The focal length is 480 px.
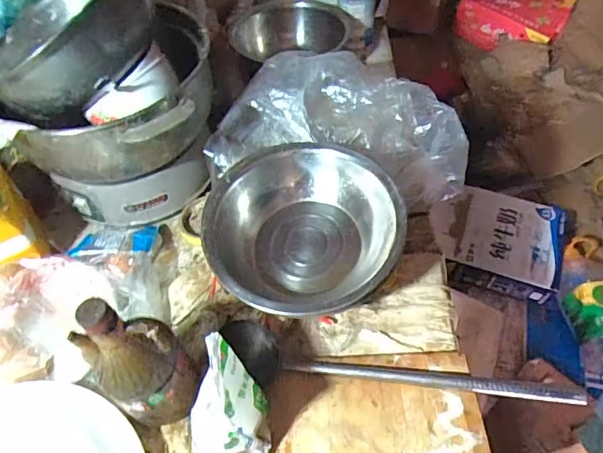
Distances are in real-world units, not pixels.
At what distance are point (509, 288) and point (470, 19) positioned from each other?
970 mm

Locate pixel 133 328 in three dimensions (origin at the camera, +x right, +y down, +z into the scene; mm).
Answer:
(-155, 94, 439)

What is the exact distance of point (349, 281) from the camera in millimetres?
598

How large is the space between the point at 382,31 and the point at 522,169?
72.3 centimetres

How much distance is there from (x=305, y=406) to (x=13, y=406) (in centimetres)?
33.6

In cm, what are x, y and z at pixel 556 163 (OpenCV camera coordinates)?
(79.8, -19.9, 149.5)

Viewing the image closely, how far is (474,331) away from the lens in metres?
1.25

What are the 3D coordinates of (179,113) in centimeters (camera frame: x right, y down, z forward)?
(-14.6, -13.5, 57.0)

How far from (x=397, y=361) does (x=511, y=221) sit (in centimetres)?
92.8

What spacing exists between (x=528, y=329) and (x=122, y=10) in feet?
4.00

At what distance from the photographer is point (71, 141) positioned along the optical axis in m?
0.58

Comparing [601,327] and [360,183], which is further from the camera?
[601,327]

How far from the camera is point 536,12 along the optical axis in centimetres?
165.0

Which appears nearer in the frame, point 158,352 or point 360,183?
point 158,352

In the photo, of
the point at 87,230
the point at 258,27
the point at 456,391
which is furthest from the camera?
the point at 258,27

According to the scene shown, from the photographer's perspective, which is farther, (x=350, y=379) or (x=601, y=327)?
(x=601, y=327)

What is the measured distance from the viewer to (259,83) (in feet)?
2.36

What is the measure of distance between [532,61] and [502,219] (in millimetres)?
660

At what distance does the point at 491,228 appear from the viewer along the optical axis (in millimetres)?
1343

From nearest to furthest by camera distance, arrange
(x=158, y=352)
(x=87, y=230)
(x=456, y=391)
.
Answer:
(x=158, y=352), (x=456, y=391), (x=87, y=230)

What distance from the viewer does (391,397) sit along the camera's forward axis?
0.55m

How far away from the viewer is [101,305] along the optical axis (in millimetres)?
411

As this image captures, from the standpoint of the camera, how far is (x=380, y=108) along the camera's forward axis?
0.81 m
